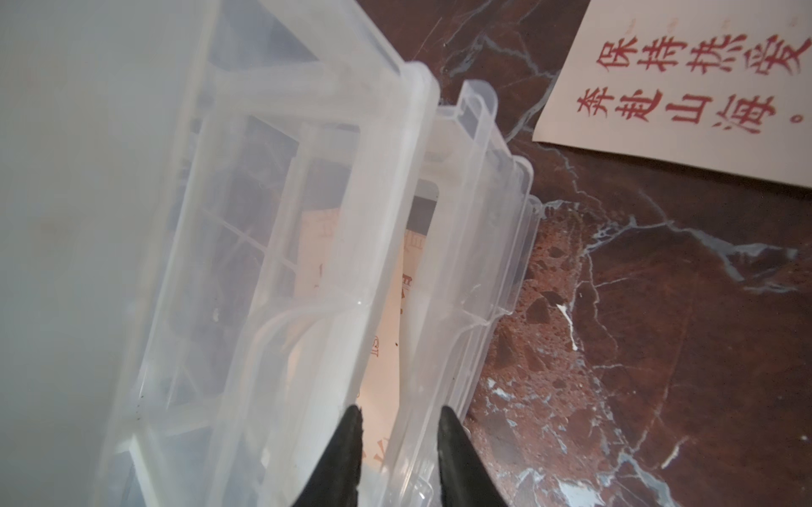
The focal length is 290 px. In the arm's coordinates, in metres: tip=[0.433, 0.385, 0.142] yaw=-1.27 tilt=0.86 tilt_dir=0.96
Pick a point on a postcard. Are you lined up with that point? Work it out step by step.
Postcard: pixel (685, 100)
Spot straight below the gripper: (505, 363)
Offset right in the image ~ 0.107 m
Offset up in the image ~ 0.142 m
Image right, in the arm's axes = (cos(yaw), sin(yaw)) = (cos(-1.27), sin(-1.27)) = (0.296, -0.955)
Image up, in the arm's axes = (-sin(yaw), cos(yaw)) = (0.955, 0.296)
Move = offset right * image right + offset up * image up = 0.107 * (0.296, -0.955) + 0.142 * (0.955, 0.296) = (0.167, -0.060) m
Target = tip + move = (0.433, 0.385) + (0.167, -0.060) = (0.600, 0.325) m
Length of the move = sqrt(0.167**2 + (-0.060)**2) = 0.177 m
Lined up (within 0.02 m)? 0.177 >= 0.02, so no
